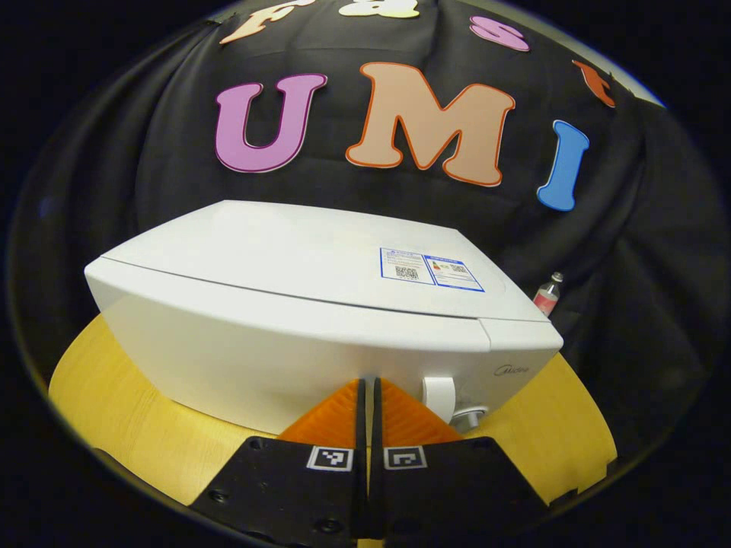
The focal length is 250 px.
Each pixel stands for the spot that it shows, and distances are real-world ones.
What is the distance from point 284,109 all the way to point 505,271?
726 millimetres

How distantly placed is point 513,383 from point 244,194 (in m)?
0.673

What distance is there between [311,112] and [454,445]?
0.626m

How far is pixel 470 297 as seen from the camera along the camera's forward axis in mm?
162

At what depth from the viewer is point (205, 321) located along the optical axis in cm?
11.2

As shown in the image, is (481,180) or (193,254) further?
(481,180)

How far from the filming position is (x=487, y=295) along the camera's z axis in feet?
0.550

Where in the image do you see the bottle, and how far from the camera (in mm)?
(548, 296), 427 mm

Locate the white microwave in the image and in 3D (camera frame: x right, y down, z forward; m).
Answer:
(308, 320), at (-0.029, 0.027, 0.119)

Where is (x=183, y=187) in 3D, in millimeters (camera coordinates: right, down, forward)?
(-536, -290, 521)

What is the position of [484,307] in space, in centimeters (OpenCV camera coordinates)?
(8.2, 2.6, 15.2)

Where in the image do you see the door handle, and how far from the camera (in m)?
[439, 396], 0.125 m

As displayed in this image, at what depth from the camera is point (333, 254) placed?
7.62 inches

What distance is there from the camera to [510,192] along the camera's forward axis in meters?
0.468

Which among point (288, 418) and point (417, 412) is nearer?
point (417, 412)

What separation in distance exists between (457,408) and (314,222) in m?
0.257

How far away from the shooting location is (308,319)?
12.0cm

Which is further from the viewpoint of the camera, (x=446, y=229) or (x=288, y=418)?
(x=446, y=229)

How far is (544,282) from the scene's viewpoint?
0.561 m

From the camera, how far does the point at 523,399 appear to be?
306 millimetres
